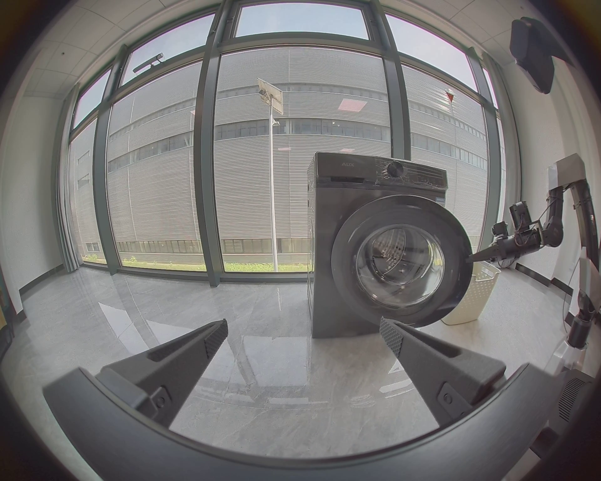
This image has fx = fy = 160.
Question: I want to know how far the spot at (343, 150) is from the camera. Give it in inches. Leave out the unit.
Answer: 42.0

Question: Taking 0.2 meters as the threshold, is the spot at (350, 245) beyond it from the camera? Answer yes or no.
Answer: Yes

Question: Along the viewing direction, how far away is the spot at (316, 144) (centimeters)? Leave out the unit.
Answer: 105.6

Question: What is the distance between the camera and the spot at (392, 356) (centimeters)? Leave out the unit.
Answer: 58.4

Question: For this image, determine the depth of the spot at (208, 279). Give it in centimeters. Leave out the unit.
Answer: 124.8

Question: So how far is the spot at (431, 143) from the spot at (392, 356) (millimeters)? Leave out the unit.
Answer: 1547

